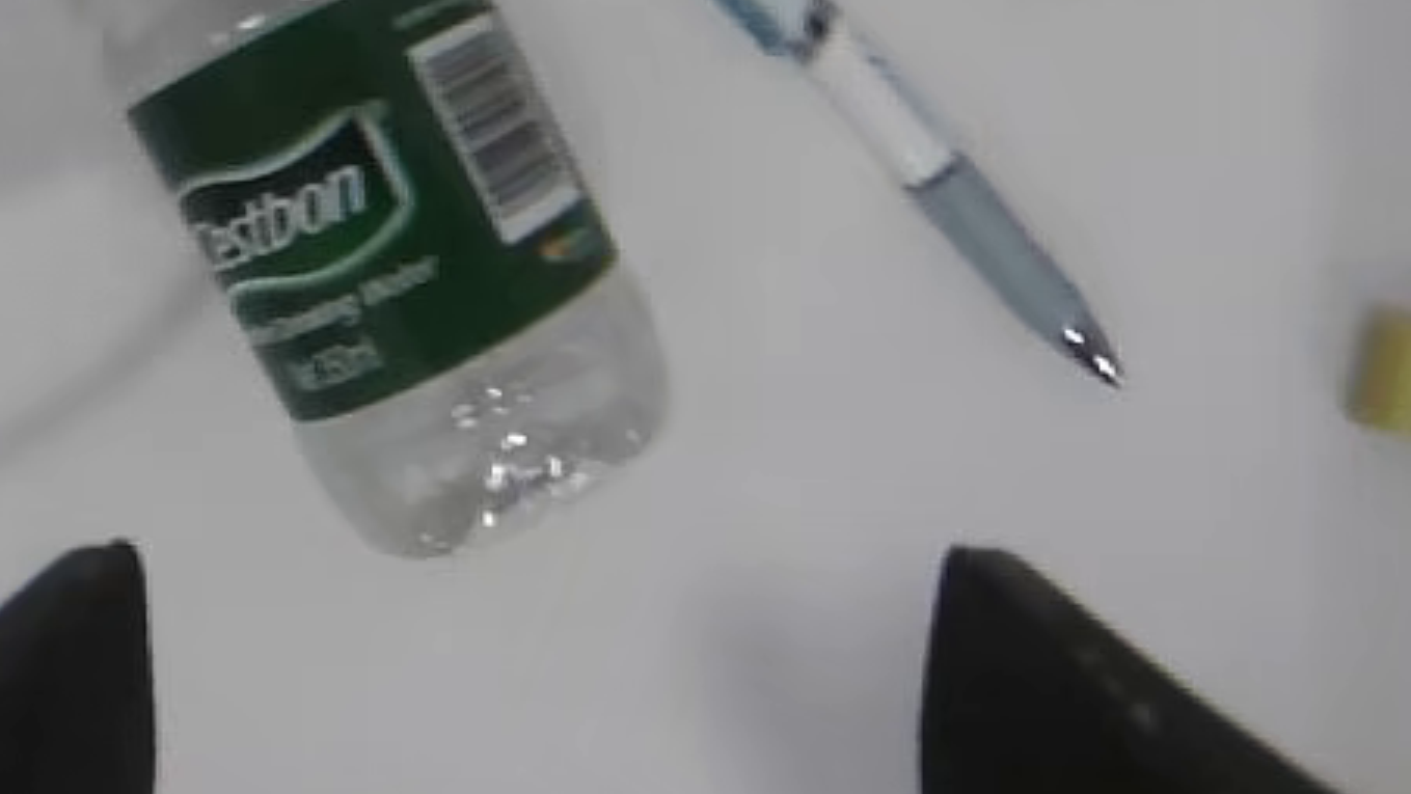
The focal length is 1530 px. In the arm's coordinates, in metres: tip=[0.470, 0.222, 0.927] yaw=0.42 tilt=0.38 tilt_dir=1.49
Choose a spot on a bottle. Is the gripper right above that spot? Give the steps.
Bottle: pixel (319, 73)
Spot straight below the gripper: (391, 443)
Gap right in the image ≈ -0.011 m
Gap up in the image ≈ 0.052 m
Image right, in the arm's axes = (cos(yaw), sin(yaw)) = (cos(0.42), sin(0.42)) = (0.913, 0.408)
Image up, in the arm's axes = (-sin(yaw), cos(yaw)) = (-0.408, 0.913)
Move = gap right × image right + gap up × image up = -0.011 × (0.913, 0.408) + 0.052 × (-0.408, 0.913) = (-0.031, 0.043) m
Target = tip + move = (0.470, 0.222) + (-0.031, 0.043) = (0.439, 0.265) m
Distance to move = √((-0.031)² + 0.043²) = 0.053 m
Lined up (within 0.02 m)? 0.053 ≥ 0.02, so no
